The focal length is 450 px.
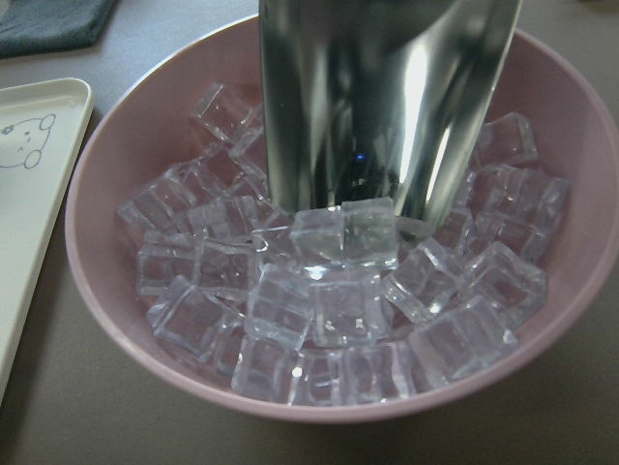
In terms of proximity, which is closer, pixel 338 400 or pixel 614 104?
pixel 338 400

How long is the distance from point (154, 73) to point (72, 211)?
78 mm

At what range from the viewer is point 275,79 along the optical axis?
0.158 metres

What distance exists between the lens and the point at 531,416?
197mm

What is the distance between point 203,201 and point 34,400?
0.452 feet

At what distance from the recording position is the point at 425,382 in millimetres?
146

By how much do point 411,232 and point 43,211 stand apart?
256mm

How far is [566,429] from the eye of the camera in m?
0.193

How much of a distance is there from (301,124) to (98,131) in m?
0.097

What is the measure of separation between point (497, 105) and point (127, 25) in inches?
15.12

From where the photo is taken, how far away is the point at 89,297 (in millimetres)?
150

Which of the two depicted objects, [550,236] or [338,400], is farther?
[550,236]

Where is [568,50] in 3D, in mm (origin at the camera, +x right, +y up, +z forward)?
(191, 136, 330)

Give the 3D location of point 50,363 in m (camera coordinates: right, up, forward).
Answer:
(-0.140, -0.070, 0.243)

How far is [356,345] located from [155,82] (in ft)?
0.493

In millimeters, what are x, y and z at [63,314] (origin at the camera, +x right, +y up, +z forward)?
(-143, -46, 260)

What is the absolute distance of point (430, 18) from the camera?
0.448ft

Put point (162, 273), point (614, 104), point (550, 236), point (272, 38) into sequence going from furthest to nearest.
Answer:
point (614, 104)
point (162, 273)
point (550, 236)
point (272, 38)

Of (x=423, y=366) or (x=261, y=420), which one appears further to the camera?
(x=261, y=420)

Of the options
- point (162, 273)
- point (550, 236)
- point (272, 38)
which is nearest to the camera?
point (272, 38)

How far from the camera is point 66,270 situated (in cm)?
27.7

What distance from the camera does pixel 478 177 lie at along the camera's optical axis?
0.194 m

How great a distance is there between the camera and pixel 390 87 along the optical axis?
15.0 cm
